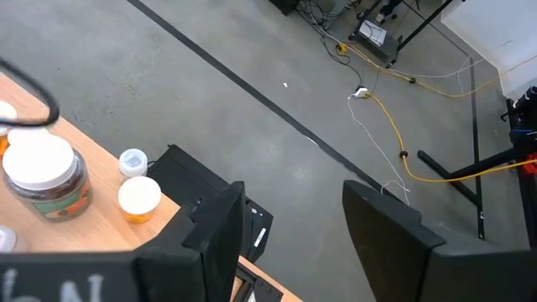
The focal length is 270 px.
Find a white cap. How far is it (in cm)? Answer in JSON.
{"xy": [138, 195], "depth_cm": 30.9}
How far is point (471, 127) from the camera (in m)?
3.197
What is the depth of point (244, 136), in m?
1.811
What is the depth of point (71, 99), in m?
1.443
